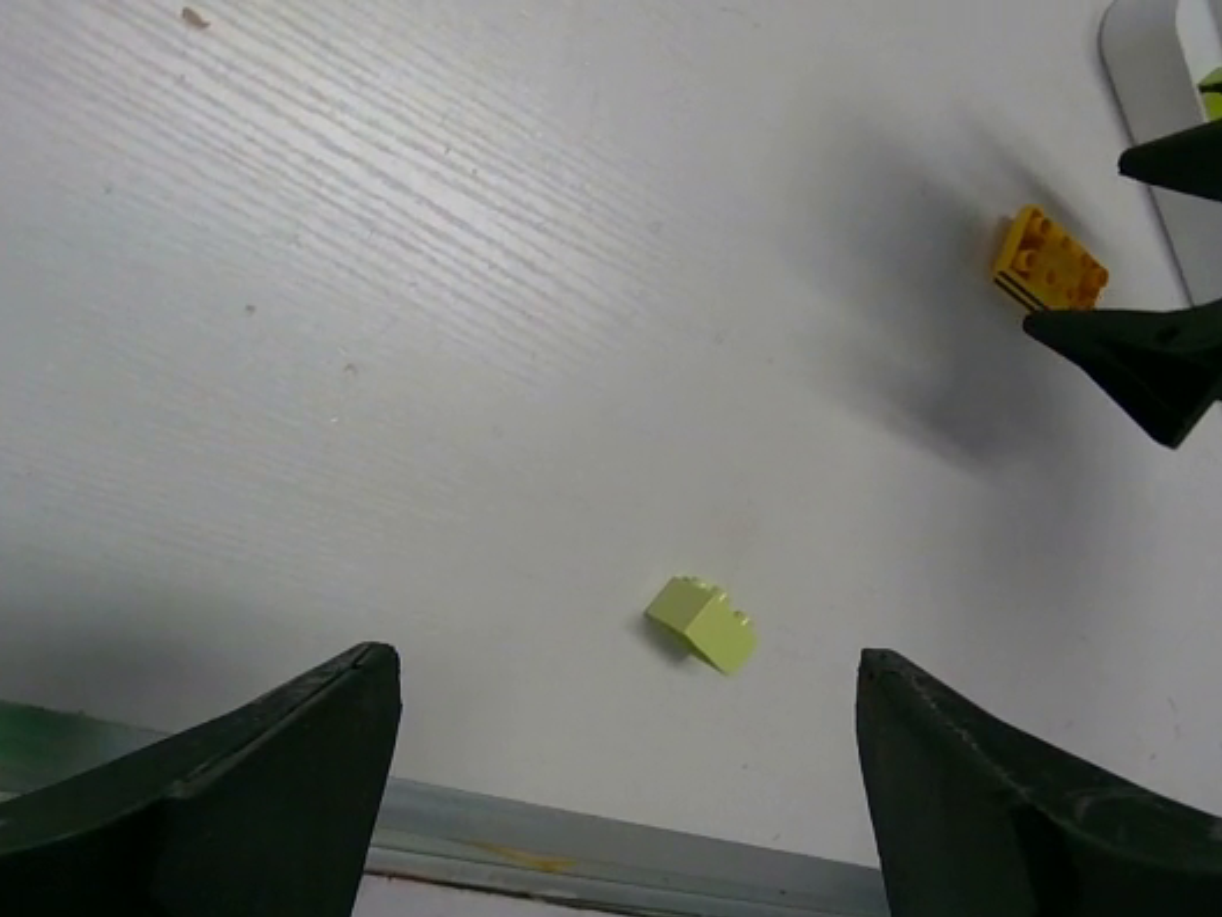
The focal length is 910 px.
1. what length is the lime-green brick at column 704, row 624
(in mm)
around 46mm
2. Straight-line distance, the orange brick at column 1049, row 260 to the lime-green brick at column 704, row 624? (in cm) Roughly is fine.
~24cm
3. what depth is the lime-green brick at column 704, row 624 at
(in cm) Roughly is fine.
The camera is 35cm from the lime-green brick at column 704, row 624.
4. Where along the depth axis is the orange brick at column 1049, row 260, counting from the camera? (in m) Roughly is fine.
It's roughly 0.41m from the lens.
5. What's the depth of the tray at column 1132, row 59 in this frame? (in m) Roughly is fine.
Depth: 0.41m.
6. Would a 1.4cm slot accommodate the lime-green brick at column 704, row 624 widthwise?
no
